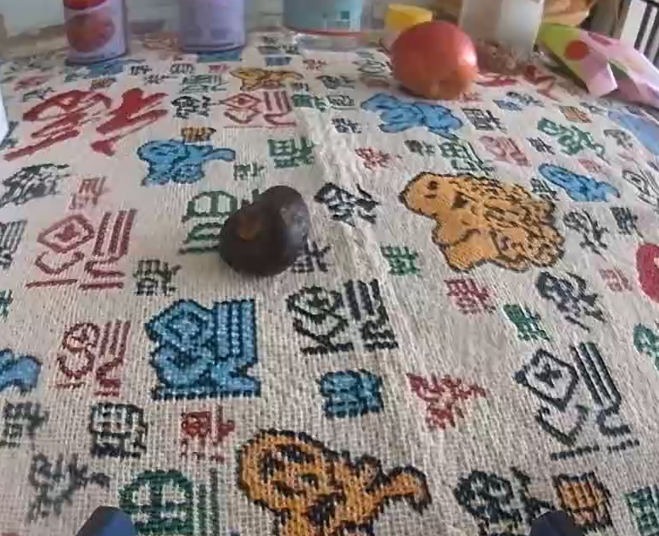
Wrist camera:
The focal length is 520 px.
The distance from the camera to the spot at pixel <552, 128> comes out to 41 centimetres.
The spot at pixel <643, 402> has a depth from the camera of 19 centimetres.
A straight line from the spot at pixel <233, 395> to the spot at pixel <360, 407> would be 5 centimetres long.
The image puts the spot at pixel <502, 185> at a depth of 31 centimetres.
